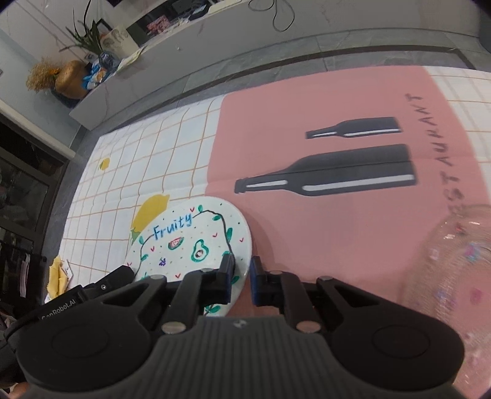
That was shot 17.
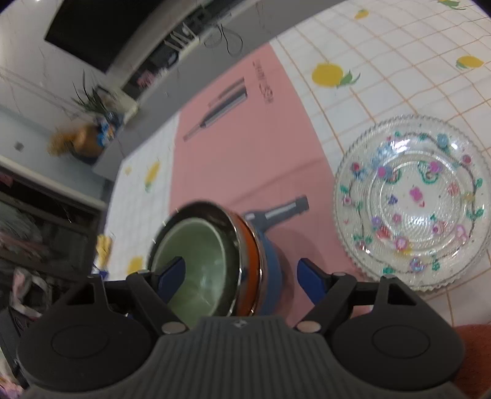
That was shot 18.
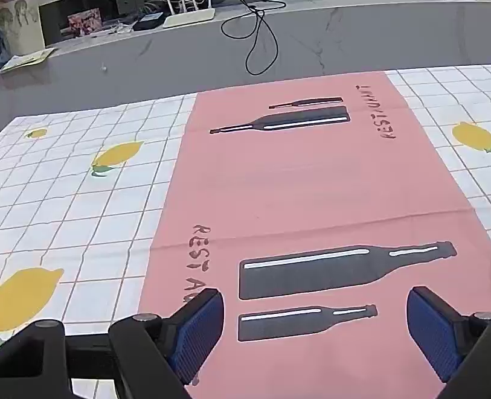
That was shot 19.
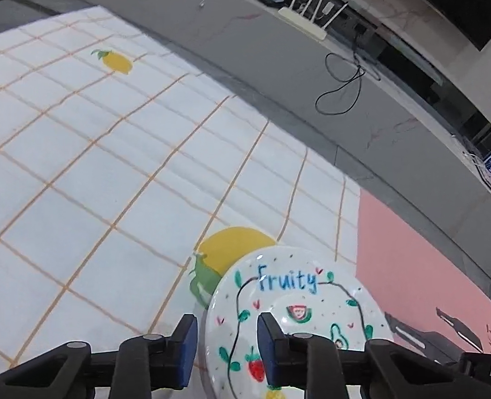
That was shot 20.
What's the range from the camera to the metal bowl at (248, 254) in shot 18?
0.158 metres.
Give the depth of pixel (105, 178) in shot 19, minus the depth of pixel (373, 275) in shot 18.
0.382 metres.
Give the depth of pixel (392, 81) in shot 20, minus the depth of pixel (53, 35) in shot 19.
-0.496 metres.
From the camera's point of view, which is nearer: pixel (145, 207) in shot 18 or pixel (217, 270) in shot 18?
Pixel (217, 270) in shot 18.
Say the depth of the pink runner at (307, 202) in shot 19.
0.427 metres.
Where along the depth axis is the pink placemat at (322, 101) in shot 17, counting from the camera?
0.233 metres.
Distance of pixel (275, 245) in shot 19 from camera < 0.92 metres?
Yes.
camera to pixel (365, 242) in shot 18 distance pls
0.166 metres.
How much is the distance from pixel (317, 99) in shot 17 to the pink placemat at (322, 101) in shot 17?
0.007 metres.
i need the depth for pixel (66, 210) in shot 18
2.203 metres.
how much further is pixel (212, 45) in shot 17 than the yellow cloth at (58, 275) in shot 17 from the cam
0.714 metres.
